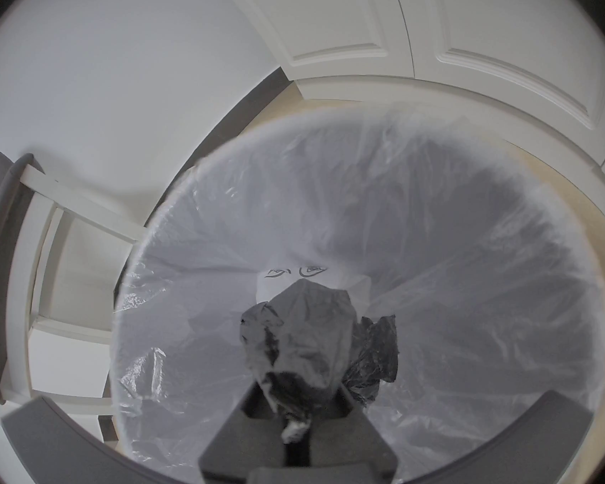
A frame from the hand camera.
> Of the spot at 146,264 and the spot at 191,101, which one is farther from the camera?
the spot at 191,101
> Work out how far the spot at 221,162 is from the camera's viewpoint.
about 9.6 centimetres
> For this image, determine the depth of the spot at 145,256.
about 10.0 centimetres
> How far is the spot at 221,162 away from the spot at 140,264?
about 8.8 centimetres
